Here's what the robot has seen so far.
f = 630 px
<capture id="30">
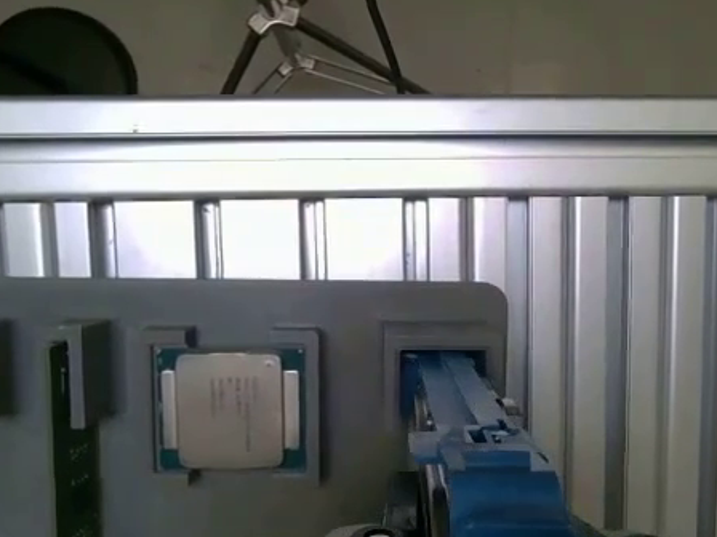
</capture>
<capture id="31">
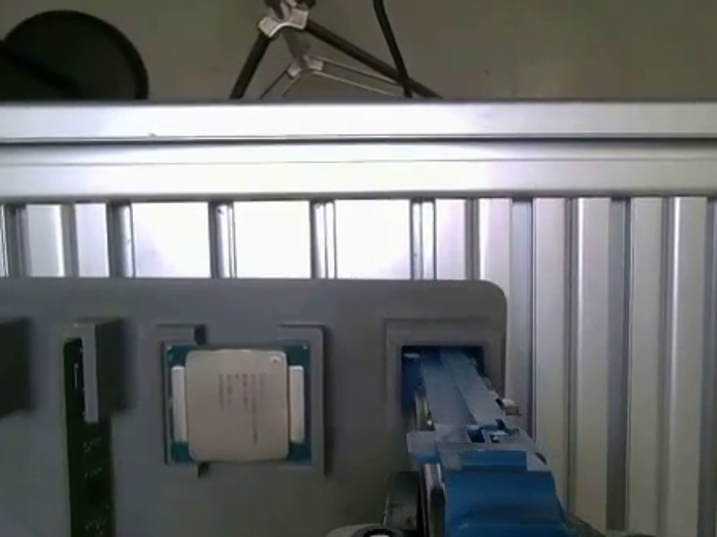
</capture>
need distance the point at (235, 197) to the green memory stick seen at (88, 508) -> 12.9 cm
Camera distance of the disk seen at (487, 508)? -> 10.0 cm
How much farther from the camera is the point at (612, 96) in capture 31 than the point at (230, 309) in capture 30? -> 82.5 cm
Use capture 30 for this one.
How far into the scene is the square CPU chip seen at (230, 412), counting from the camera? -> 22.6 cm
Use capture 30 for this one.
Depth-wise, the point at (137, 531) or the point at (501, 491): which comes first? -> The point at (501, 491)
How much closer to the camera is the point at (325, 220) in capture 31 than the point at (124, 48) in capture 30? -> 82.8 cm
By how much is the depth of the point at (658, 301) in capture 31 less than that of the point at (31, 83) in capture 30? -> 80.4 cm
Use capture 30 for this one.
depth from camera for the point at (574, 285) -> 24.2 cm
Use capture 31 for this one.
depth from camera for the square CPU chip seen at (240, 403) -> 23.4 cm
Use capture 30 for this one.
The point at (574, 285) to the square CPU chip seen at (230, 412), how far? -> 13.9 cm
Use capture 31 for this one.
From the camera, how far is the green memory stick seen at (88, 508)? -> 23.6 cm
